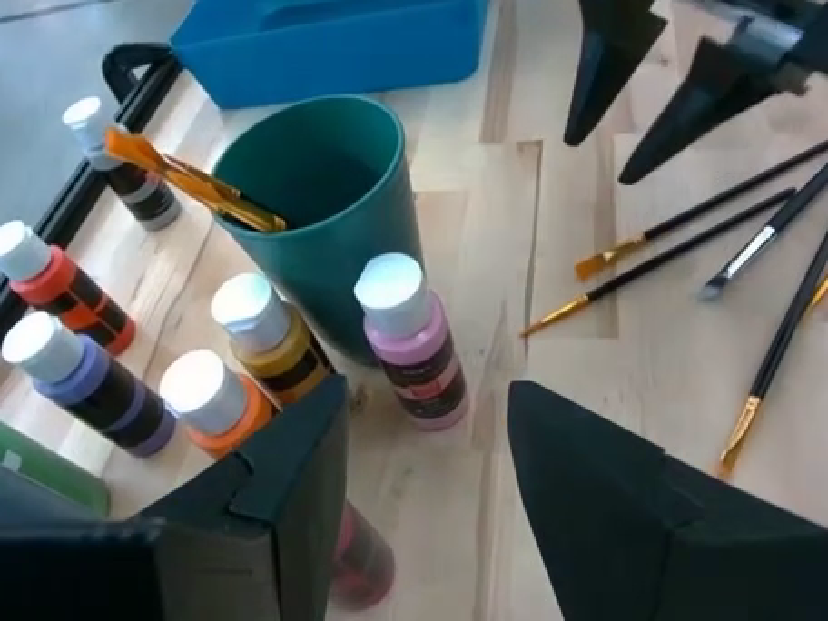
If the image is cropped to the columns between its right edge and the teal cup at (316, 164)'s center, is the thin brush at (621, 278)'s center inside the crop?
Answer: Yes
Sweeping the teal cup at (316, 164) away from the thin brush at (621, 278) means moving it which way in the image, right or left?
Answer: Left
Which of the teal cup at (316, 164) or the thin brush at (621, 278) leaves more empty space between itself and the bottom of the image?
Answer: The teal cup
